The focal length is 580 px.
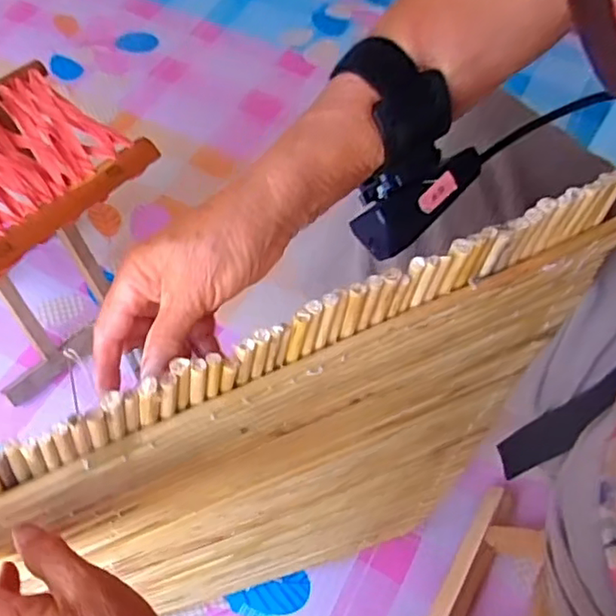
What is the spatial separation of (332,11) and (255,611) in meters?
1.124

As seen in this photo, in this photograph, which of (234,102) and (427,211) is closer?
(427,211)

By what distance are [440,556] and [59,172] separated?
0.629 meters

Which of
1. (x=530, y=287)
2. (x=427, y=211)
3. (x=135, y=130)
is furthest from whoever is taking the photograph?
(x=135, y=130)

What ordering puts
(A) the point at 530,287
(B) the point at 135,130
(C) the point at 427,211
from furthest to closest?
1. (B) the point at 135,130
2. (A) the point at 530,287
3. (C) the point at 427,211

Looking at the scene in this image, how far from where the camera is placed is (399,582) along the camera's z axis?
68.5 centimetres

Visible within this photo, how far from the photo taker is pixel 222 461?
35.4 cm

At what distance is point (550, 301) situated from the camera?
0.439 metres

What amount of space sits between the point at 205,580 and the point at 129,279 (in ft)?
1.210

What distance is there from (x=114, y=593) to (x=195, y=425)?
9.9 cm

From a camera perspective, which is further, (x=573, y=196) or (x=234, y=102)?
(x=234, y=102)

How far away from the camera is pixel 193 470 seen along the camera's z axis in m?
0.341

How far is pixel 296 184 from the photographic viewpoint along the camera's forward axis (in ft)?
1.021

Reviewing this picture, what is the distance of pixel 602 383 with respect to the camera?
0.477m

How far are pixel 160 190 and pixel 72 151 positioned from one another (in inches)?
13.38

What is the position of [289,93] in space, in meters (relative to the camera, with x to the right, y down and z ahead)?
(-0.052, -0.370, 1.172)

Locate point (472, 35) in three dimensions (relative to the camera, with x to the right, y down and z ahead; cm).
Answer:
(6.9, -12.1, 33.1)

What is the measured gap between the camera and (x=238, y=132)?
1.131 m

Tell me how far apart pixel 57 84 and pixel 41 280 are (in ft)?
1.489

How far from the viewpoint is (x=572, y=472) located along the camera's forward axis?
412mm

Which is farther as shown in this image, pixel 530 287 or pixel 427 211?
pixel 530 287

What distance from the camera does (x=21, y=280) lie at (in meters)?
0.816

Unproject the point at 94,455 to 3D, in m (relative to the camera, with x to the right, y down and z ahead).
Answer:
(-0.107, 0.073, 0.271)
